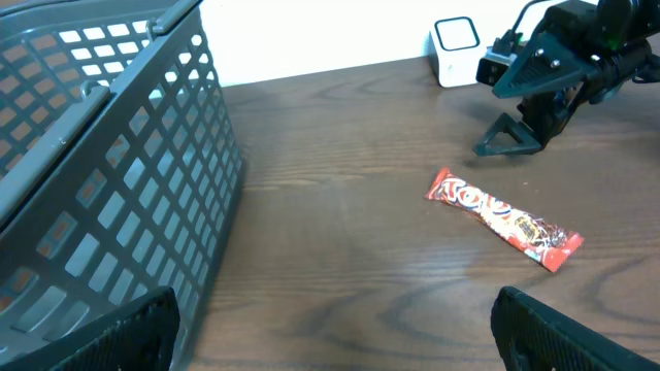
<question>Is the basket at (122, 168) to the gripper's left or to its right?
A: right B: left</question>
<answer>B</answer>
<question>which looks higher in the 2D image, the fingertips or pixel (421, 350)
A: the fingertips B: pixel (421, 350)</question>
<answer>A</answer>
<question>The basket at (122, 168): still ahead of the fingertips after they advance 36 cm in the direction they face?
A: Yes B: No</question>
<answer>B</answer>
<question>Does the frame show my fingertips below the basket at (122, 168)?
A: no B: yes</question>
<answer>B</answer>
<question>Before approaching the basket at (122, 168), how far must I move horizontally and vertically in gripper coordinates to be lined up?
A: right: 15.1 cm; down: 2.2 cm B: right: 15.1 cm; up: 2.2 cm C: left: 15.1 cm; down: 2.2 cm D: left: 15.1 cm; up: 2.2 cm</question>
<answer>C</answer>
